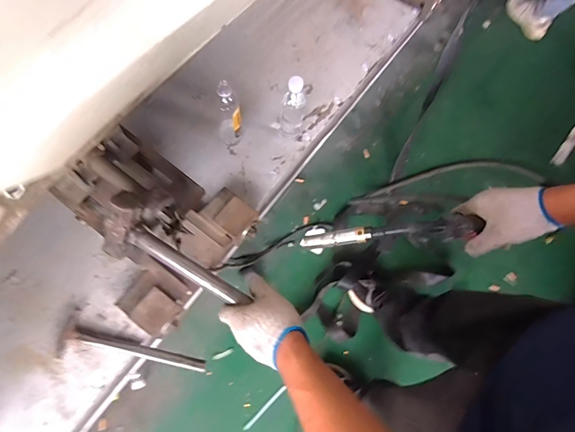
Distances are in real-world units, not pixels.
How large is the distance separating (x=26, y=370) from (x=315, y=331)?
824 mm

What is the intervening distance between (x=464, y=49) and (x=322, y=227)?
1351 millimetres

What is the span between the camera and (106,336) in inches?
30.97

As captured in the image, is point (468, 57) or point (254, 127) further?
point (468, 57)

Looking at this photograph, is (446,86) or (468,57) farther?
(468,57)

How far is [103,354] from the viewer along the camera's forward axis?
76.9cm

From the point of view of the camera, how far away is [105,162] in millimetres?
611

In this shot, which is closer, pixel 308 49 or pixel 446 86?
pixel 308 49

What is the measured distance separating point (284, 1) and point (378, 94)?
65.9 centimetres

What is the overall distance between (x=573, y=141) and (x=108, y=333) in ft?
6.351

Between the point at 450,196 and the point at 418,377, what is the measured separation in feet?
2.283

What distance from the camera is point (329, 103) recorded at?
104.0 centimetres

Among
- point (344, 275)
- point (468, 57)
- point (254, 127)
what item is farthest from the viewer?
point (468, 57)

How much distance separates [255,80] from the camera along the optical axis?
1.027 m

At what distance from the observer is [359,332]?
1.306m

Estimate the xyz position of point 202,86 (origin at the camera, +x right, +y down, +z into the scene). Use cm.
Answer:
(-22.8, -34.9, 101.9)

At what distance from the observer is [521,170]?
5.108 feet

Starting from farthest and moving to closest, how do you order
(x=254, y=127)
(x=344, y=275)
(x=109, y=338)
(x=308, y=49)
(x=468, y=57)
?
1. (x=468, y=57)
2. (x=344, y=275)
3. (x=308, y=49)
4. (x=254, y=127)
5. (x=109, y=338)

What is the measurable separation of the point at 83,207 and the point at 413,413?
0.628 metres

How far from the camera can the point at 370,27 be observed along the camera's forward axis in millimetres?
1129

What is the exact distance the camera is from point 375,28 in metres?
1.132

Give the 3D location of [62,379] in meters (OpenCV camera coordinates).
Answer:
(-0.453, 0.329, 0.763)

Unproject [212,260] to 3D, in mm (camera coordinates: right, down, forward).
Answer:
(-167, 98, 841)
